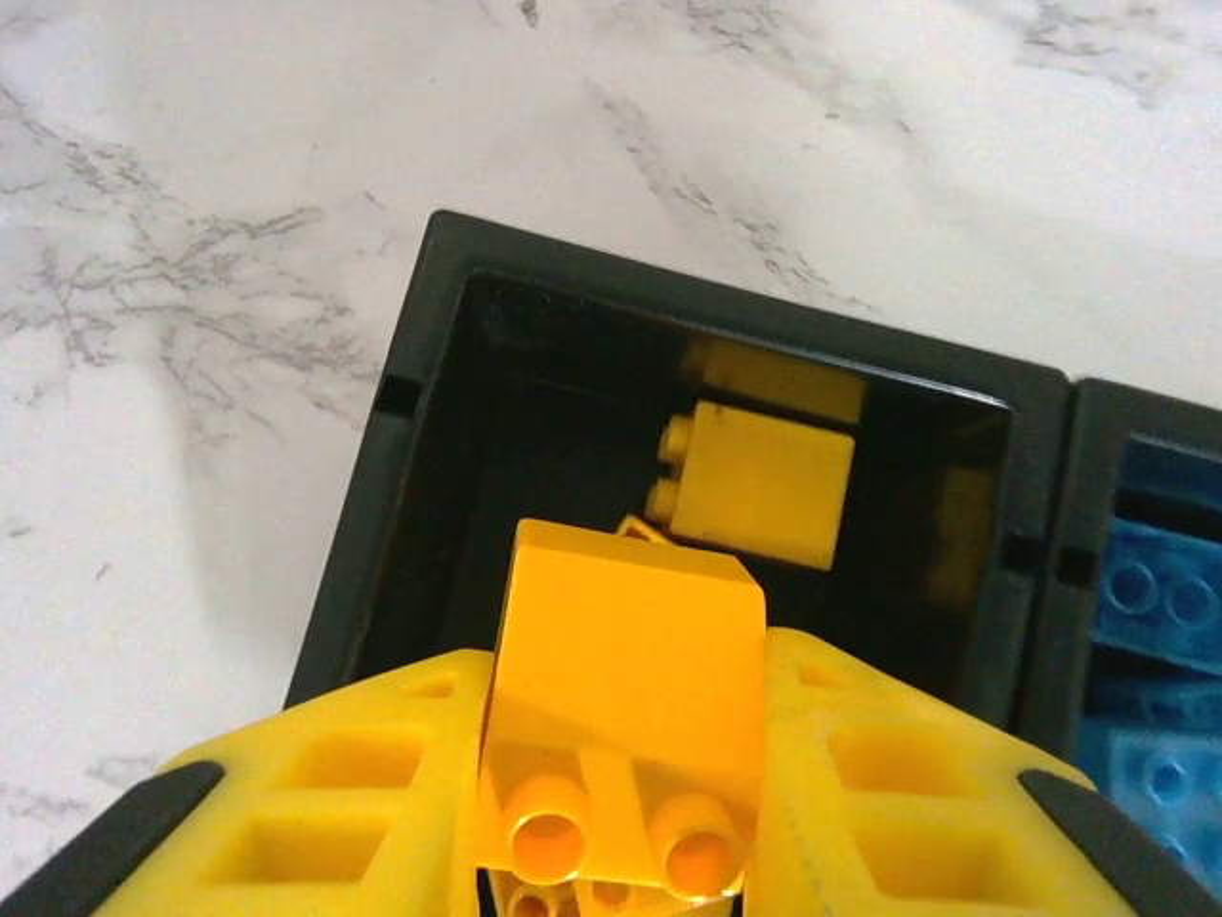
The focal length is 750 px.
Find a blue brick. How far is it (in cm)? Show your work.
Position in the image: (1159, 577)
Edge pixels: (1152, 656), (1182, 535)
Apparent size = √((1182 − 1152)² + (656 − 535)²) = 125 px
True size ≈ 3.1 cm
Distance = focal length × true size / apparent size = 750 × 3.1 / 125 = 18.6 cm
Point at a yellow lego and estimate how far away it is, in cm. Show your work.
Position in the image: (757, 482)
Edge pixels: (667, 463), (842, 503)
Apparent size = √((842 − 667)² + (503 − 463)²) = 180 px
True size ≈ 4.3 cm
Distance = focal length × true size / apparent size = 750 × 4.3 / 180 = 17.9 cm
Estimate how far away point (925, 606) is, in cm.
15.0
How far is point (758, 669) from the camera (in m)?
0.08
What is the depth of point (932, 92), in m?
0.23
